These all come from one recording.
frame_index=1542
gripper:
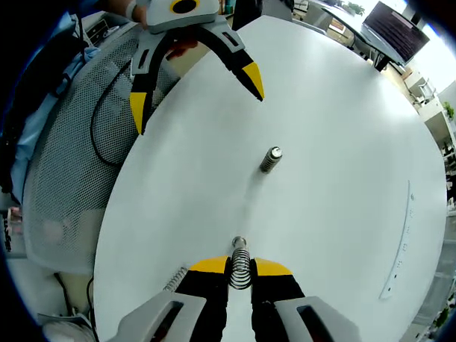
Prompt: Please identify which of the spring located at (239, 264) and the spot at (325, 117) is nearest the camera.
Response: I'd say the spring located at (239, 264).

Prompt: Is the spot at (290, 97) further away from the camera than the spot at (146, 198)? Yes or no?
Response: yes

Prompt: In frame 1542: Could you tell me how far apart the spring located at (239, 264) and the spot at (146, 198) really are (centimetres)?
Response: I get 17.1 centimetres.

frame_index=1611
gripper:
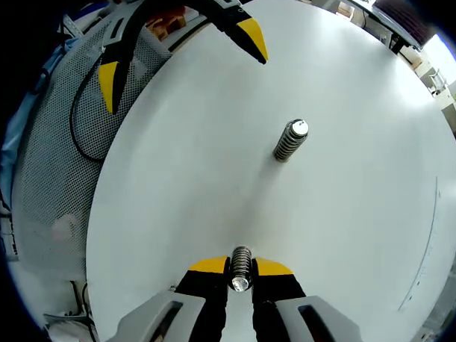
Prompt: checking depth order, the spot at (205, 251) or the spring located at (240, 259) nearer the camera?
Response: Pretty sure it's the spring located at (240, 259).

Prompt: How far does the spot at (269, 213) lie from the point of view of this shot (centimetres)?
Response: The spot at (269, 213) sits about 13.6 centimetres away.

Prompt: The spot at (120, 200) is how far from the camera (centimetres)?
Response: The camera is 15.6 centimetres from the spot at (120, 200).

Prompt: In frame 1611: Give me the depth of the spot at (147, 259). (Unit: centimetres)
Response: Roughly 13.9 centimetres.

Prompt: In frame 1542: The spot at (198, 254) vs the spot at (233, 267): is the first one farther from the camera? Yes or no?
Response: yes

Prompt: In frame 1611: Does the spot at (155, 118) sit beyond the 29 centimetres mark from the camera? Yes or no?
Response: no

